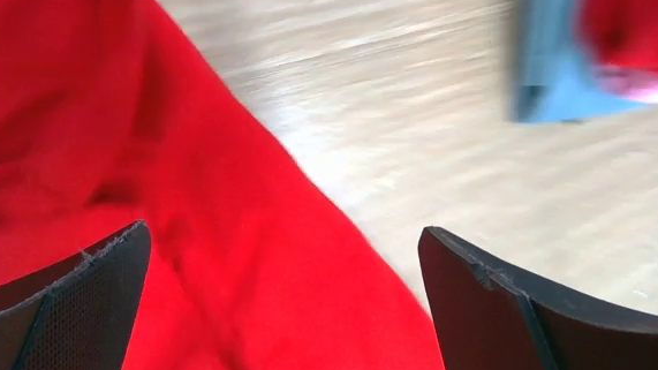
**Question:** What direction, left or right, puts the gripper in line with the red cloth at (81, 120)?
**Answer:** left

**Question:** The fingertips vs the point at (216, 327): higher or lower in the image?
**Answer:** higher

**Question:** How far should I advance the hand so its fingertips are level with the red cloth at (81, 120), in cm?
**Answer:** 7.6

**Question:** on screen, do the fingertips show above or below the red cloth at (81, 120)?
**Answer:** below

